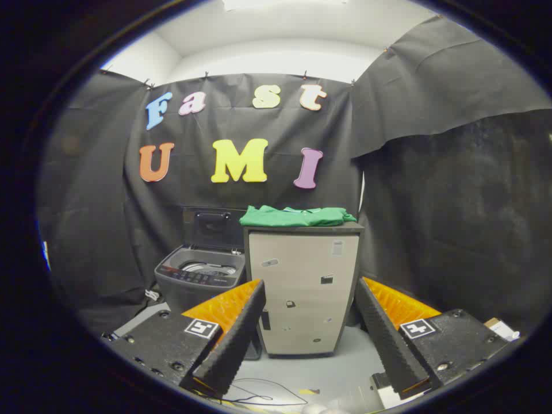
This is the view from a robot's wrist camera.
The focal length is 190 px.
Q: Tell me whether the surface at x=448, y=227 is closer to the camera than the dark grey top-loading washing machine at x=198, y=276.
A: yes
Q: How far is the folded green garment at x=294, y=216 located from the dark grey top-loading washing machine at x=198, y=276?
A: 46.4cm
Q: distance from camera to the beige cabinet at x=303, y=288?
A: 55.4cm
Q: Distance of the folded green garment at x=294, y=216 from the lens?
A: 60.0cm
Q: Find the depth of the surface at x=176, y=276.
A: 59.8cm
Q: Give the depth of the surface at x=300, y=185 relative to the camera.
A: 120.0cm
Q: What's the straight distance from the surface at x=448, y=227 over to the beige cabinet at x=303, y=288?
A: 57.4cm
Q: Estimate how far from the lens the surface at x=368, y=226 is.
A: 101.7cm
